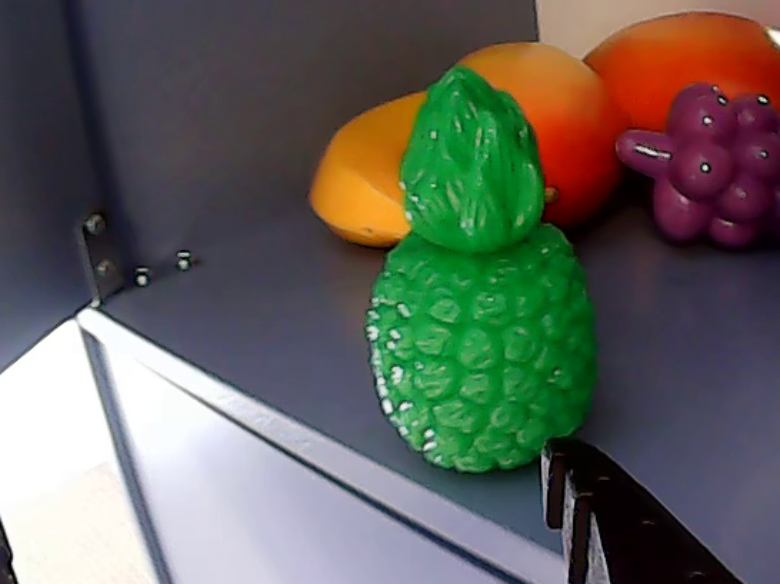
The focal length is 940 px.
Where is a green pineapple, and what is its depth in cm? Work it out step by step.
Pixel: (480, 316)
Endpoints: (426, 92), (511, 469)
Span in the image = sqrt((511 - 426)^2 + (469 - 92)^2) = 386 px
True span ≈ 6.7 cm
Depth = focal length * true span / span in the image = 940 * 6.7 / 386 = 16.3 cm
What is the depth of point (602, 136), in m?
0.278
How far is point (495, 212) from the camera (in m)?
0.147
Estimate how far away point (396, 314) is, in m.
0.161
